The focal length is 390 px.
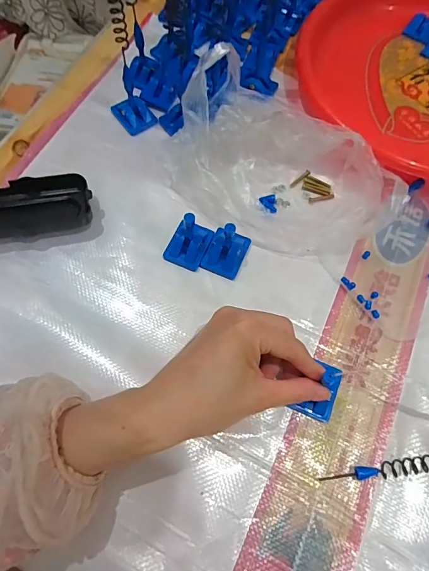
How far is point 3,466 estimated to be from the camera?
0.22 metres

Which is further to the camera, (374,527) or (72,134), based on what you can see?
(72,134)

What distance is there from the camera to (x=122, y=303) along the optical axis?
341 mm

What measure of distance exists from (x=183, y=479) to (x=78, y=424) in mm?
90

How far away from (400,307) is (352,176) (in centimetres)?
13.6

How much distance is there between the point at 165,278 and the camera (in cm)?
35.5

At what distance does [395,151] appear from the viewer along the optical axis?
1.375ft

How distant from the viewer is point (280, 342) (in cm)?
27.2

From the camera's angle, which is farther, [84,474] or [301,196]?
[301,196]

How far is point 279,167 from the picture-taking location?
40.1cm

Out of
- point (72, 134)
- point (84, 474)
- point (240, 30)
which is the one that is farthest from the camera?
point (240, 30)

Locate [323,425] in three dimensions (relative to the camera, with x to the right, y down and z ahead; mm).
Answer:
(86, 110, 307)

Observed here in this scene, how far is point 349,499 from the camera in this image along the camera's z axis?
0.29 meters

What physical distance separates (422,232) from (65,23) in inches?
40.62

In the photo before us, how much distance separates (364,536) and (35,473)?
0.746ft

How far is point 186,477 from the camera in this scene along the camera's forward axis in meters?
0.29

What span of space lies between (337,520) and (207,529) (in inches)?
3.68

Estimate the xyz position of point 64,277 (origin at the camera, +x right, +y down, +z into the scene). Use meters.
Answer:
(-0.132, -0.007, 0.344)

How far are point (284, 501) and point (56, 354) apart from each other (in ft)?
0.68

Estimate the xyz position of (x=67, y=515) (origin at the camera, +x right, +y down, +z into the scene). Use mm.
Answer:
(-87, 136, 231)

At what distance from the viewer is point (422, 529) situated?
0.922 feet

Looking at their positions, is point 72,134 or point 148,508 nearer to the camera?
point 148,508

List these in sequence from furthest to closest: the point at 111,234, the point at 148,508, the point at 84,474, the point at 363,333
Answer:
the point at 111,234
the point at 363,333
the point at 148,508
the point at 84,474
